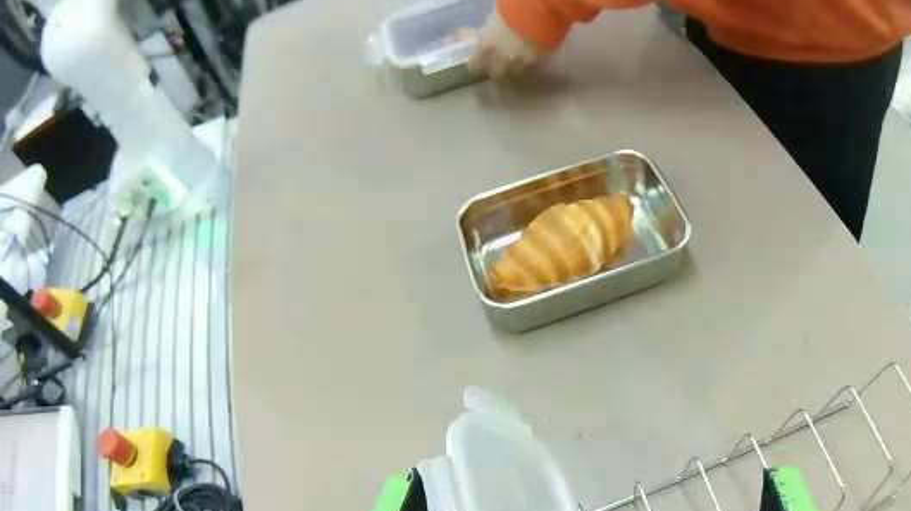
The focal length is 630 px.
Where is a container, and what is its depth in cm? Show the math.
Position in the image: (495, 215)
Opposite edges: (470, 273), (679, 203)
Apparent span = √((679 − 470)² + (273 − 203)²) = 220 px
True span ≈ 19.5 cm
Depth = focal length × true span ÷ apparent span = 630 × 19.5 ÷ 220 = 55.8 cm
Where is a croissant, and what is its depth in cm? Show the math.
Position in the image: (572, 240)
Opposite edges: (491, 268), (631, 219)
Apparent span = √((631 − 491)² + (268 − 219)²) = 148 px
True span ≈ 12.8 cm
Depth = focal length × true span ÷ apparent span = 630 × 12.8 ÷ 148 = 54.5 cm
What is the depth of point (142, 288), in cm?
87.3
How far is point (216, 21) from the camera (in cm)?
263.8
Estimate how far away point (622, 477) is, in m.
0.433
